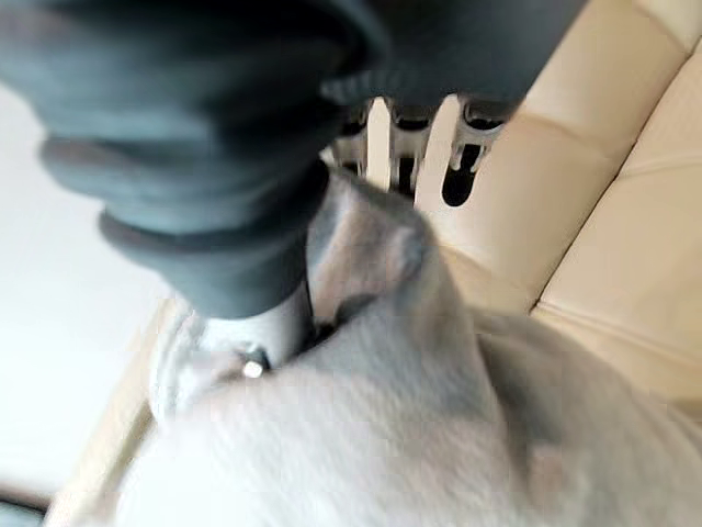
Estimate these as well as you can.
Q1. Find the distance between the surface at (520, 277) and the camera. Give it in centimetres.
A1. Approximately 50.0 cm.

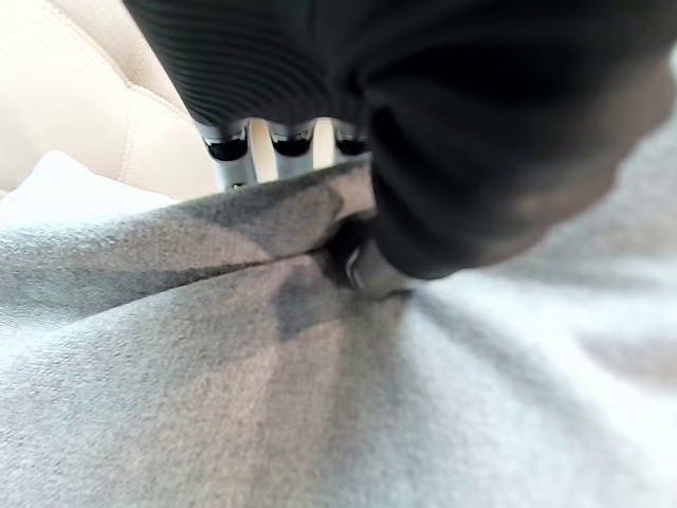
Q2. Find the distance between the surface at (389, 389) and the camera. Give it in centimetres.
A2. Approximately 10.4 cm.

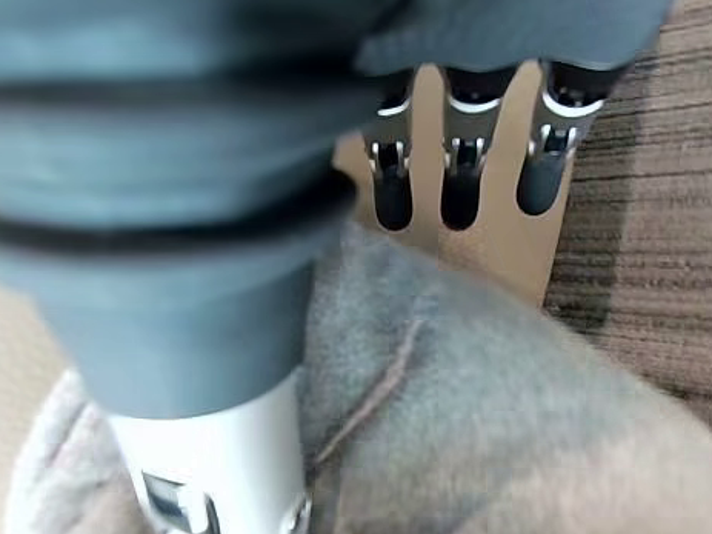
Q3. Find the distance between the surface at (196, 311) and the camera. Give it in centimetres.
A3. Approximately 5.0 cm.

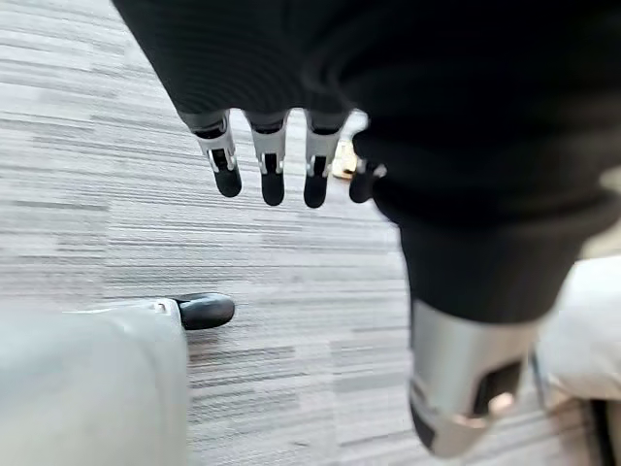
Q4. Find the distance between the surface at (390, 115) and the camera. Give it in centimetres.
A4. Approximately 4.8 cm.

